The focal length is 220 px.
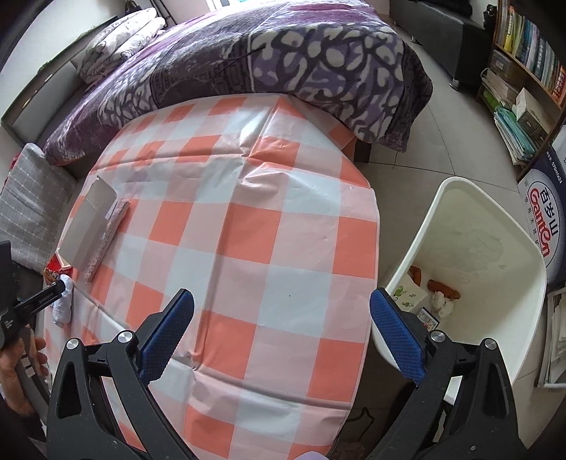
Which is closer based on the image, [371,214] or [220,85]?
[371,214]

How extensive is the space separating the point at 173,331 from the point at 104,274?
0.260m

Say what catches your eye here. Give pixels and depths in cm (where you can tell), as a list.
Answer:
- bookshelf (529, 75)
- blue printed box (544, 219)
- paper ball (62, 308)
- white bin (495, 283)
- purple patterned cover (283, 53): 28.4 cm

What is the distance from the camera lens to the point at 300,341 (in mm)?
166

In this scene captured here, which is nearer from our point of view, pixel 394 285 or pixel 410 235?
pixel 394 285

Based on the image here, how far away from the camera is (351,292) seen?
0.570 feet

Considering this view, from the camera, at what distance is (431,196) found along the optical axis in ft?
1.508

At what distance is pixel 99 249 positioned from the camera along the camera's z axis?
0.242m

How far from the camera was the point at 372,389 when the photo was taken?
0.328m

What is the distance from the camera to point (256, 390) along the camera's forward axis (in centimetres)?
15.3

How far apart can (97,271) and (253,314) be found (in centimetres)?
26.6

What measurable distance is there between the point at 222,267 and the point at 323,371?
0.134 meters

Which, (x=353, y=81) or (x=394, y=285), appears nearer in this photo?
(x=394, y=285)

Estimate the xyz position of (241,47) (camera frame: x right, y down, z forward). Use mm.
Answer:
(-77, -337, 290)

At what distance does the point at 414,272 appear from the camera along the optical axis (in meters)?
0.387

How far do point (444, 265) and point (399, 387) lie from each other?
0.266 m

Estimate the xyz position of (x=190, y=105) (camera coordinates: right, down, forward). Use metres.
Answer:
(-0.181, -0.245, 0.349)

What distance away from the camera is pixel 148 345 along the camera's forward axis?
64mm
